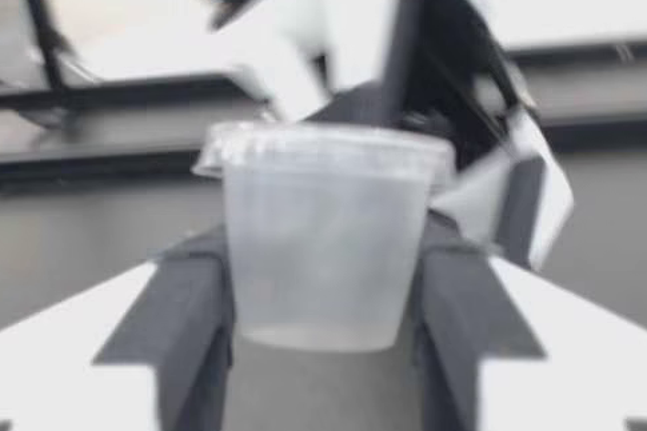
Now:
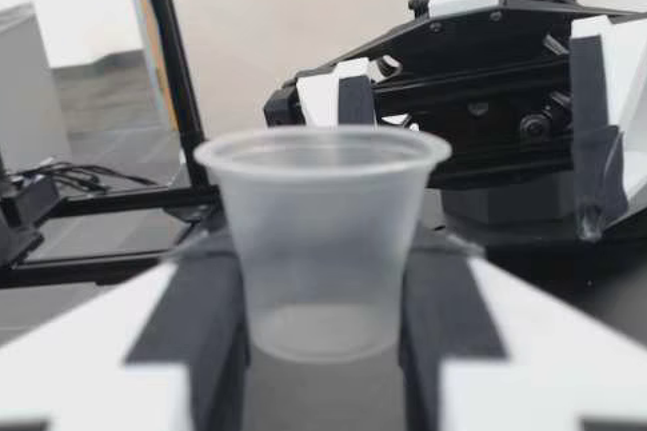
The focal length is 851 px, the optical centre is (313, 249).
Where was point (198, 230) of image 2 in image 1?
[57, 137]
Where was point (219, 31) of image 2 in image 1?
out of view
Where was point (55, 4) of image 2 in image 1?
out of view
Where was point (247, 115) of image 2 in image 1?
[109, 13]
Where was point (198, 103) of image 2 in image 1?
out of view
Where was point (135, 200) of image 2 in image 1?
out of view
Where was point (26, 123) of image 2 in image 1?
out of view
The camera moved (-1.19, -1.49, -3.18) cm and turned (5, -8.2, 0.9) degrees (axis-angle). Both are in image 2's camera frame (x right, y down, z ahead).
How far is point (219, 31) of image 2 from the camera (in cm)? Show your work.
Match in image 1: out of view, so can't triangulate
Depth by eye ≈ 91.2 cm
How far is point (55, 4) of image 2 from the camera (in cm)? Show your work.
Match in image 1: out of view, so can't triangulate
Depth by eye ≈ 395.0 cm
